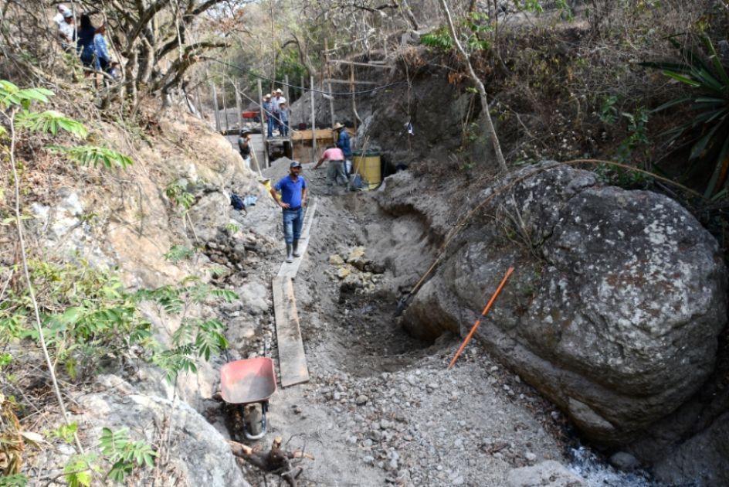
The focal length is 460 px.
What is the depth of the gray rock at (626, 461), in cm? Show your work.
Opposite edges: (611, 455), (637, 467)
Physical size ≈ 29.0 cm
Apparent size = √((637 − 611)² + (467 − 455)²) = 29 px
Depth = focal length × physical size / apparent size = 460 × 29.0 / 29 = 460.0 cm
